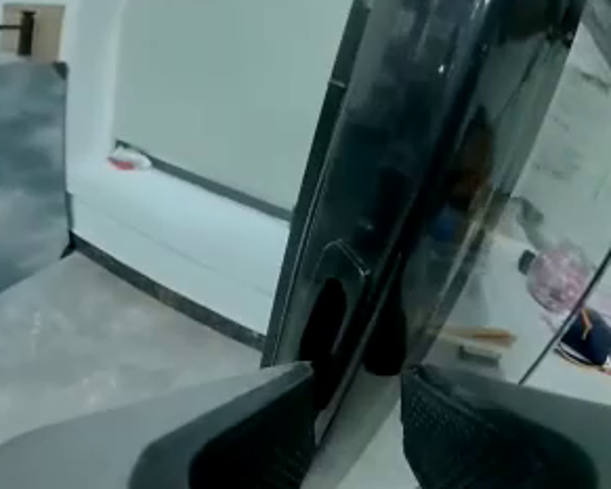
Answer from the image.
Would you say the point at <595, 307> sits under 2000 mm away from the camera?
Yes.
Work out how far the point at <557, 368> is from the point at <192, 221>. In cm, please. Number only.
132.3
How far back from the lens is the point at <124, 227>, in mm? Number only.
1175
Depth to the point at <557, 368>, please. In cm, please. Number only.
78.5
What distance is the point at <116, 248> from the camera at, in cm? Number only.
123.6
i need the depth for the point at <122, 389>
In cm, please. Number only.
90.6
